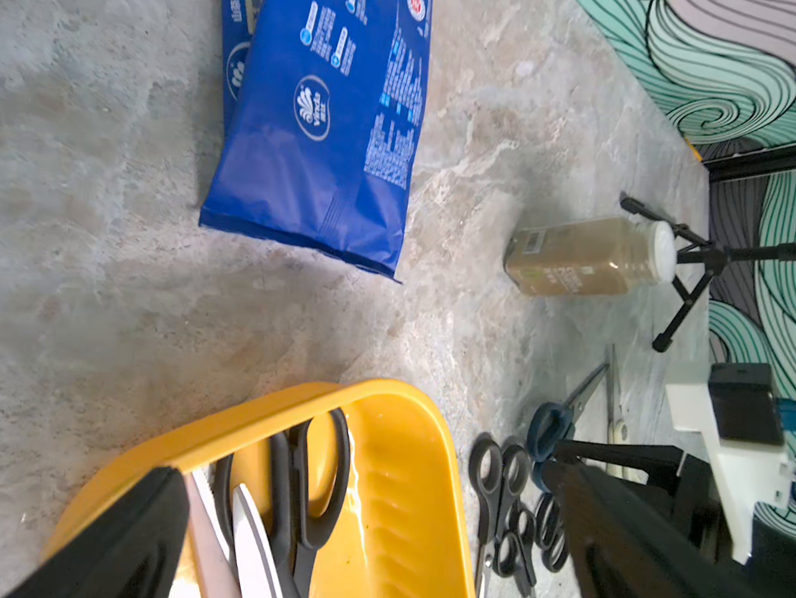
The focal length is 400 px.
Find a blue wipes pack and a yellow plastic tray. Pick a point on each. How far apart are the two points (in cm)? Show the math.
Blue wipes pack: pixel (328, 5), depth ≈ 19.3 cm
Yellow plastic tray: pixel (392, 559), depth ≈ 22.0 cm
Offset across the image ≈ 26.9 cm
Depth offset = 22.0 - 19.3 = 2.7 cm
Total distance = √(offset across the image² + depth offset²) = √(26.9² + 2.7²) = 27.0 cm
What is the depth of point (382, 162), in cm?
22.2
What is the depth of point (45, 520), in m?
0.149
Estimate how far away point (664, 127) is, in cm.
59.6
